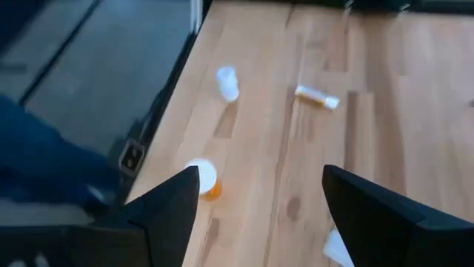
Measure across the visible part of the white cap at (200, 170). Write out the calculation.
Physical span: about 4.5 cm
Endpoints: (194, 159), (211, 188)
Span in pixels = sqrt((211 - 194)^2 + (188 - 159)^2) = 34 px
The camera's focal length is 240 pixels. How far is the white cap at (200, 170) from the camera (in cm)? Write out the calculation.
Depth = focal length * physical span / span in pixels = 240 * 4.5 / 34 = 31.8 cm
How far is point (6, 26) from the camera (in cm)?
38.5
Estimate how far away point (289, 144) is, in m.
0.39
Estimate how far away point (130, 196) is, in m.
0.37
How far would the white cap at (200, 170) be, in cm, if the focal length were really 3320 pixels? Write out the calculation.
Depth = focal length * physical span / span in pixels = 3320 * 4.5 / 34 = 439.4 cm
